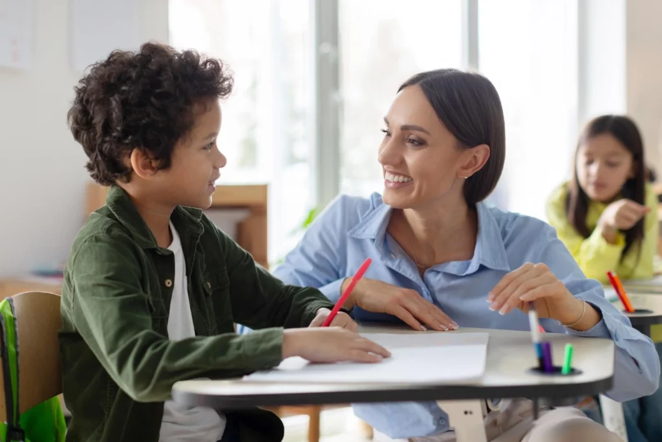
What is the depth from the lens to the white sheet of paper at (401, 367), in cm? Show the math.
Opposite edges: (244, 376), (482, 375)
Physical size parallel to the image plane ~ 28.0 cm
Apparent size = sqrt((482 - 244)**2 + (376 - 375)**2) = 238 px
Focal length ~ 1520 px
Depth = focal length * physical size / apparent size = 1520 * 28.0 / 238 = 178.8 cm
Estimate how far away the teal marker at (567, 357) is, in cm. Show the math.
Opposite edges: (570, 343), (565, 375)
Physical size parallel to the image plane ~ 3.7 cm
Apparent size = sqrt((570 - 565)**2 + (375 - 343)**2) = 32 px
Depth = focal length * physical size / apparent size = 1520 * 3.7 / 32 = 175.8 cm
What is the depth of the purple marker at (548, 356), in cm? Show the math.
Opposite edges: (546, 341), (549, 372)
Physical size parallel to the image plane ~ 3.7 cm
Apparent size = sqrt((549 - 546)**2 + (372 - 341)**2) = 31 px
Depth = focal length * physical size / apparent size = 1520 * 3.7 / 31 = 181.4 cm
